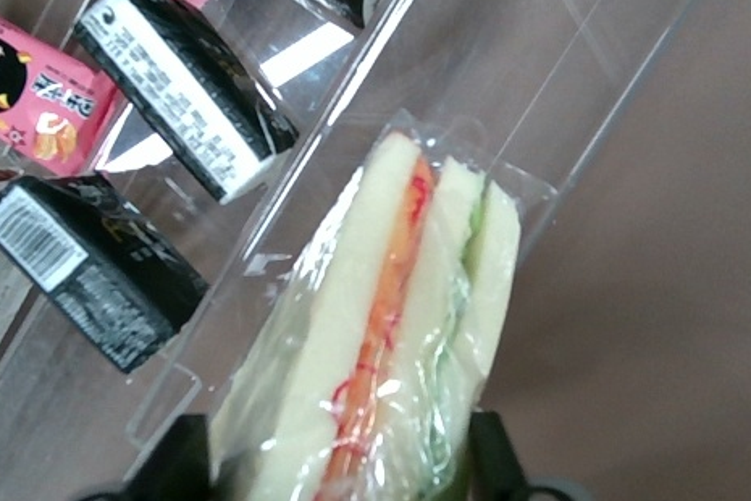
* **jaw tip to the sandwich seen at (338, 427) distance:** 2.7cm
